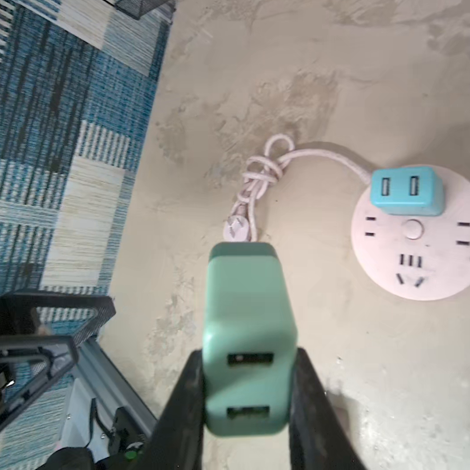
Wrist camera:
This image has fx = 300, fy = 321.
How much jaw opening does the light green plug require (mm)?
Around 24 millimeters
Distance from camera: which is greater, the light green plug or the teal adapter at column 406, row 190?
The teal adapter
